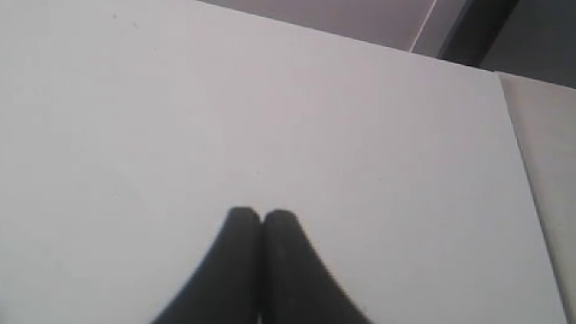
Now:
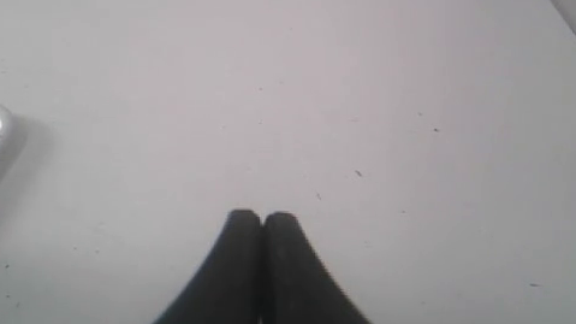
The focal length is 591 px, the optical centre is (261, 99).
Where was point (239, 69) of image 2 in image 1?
[199, 232]
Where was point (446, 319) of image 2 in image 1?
out of view
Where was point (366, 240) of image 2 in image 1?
out of view
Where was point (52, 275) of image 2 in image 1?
out of view
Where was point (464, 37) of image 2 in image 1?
[425, 198]
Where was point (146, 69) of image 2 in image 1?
[106, 228]
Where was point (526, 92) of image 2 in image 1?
[471, 281]
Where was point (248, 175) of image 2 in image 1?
out of view
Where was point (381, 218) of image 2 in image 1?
out of view
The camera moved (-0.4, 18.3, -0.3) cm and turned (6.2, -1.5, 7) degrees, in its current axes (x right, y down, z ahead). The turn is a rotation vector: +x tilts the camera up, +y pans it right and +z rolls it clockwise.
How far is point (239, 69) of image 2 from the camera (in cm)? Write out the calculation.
In image 1: (199, 232)
Lens distortion: small
With the camera's turn undone = (199, 232) rotated by (-6.2, 1.5, -7) degrees = (234, 307)
Disparity in y = 307 - 69 = 238 px
Pixels from centre = 307 - 99 = 208 px
Depth = (focal length * move down - pixels from centre * move ahead) / disparity = (591 * 18.3 - 208 * (-0.3)) / 238 = (10815.3 - (-62.4)) / 238 = 10877.7 / 238 = 45.7 cm
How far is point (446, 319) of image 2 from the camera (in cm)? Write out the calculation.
In image 1: out of view, so can't triangulate
Estimated depth ≈ 29.6 cm
